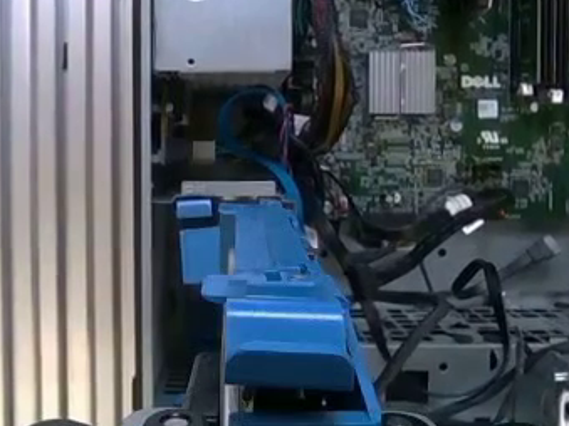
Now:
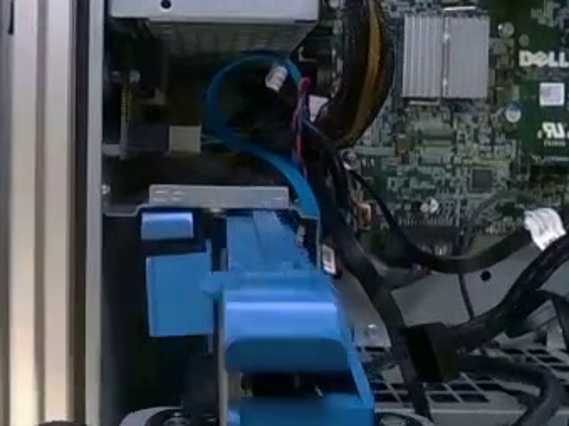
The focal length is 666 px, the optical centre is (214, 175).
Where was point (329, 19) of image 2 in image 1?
[312, 55]
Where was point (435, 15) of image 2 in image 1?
[394, 50]
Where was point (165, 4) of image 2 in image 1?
[190, 61]
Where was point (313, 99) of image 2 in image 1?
[297, 118]
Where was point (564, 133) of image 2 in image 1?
[498, 139]
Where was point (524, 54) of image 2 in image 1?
[465, 78]
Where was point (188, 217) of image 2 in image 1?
[208, 202]
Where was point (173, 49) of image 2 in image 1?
[194, 85]
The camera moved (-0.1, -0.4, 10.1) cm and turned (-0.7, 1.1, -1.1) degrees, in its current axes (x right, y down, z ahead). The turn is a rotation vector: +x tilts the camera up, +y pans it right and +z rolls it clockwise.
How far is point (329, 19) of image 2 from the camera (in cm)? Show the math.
Match in image 1: (312, 55)
Lens distortion: small
With the camera's turn undone = (312, 55) rotated by (0.7, -1.1, 1.1) degrees = (302, 49)
Disparity in y = 49 - 19 = 30 px
Pixels from centre = 49 - 175 = -126 px
Depth = (focal length · move down - pixels from centre · move ahead) / disparity = (666 · (-0.4) - (-126) · 10.1) / 30 = (-266.4 - (-1272.6)) / 30 = 1006.2 / 30 = 33.5 cm
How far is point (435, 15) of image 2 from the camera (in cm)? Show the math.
Match in image 1: (394, 50)
Lens distortion: small
With the camera's turn undone = (394, 50) rotated by (0.7, -1.1, 1.1) degrees = (383, 46)
Disparity in x = 383 - 435 = -52 px
Pixels from centre = 383 - 214 = 169 px
Depth = (focal length · move right - pixels from centre · move ahead) / disparity = (666 · (-0.1) - 169 · 10.1) / (-52) = (-66.6 - 1706.9) / (-52) = -1773.5 / (-52) = 34.1 cm
